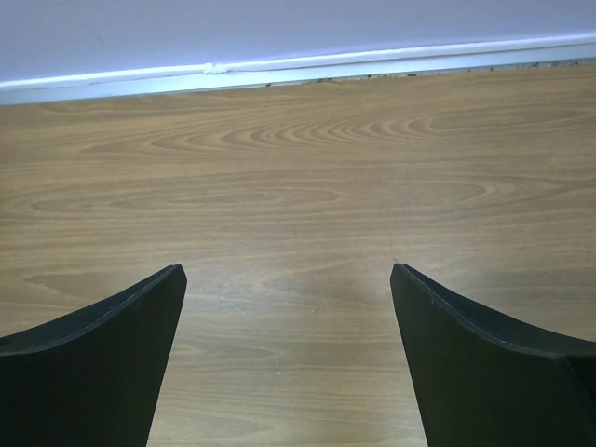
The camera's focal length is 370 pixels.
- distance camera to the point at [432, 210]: 38.3 cm
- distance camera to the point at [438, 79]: 40.7 cm
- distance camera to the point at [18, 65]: 46.8 cm
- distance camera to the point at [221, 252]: 41.0 cm
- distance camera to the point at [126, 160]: 44.9 cm
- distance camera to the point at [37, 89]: 48.9 cm
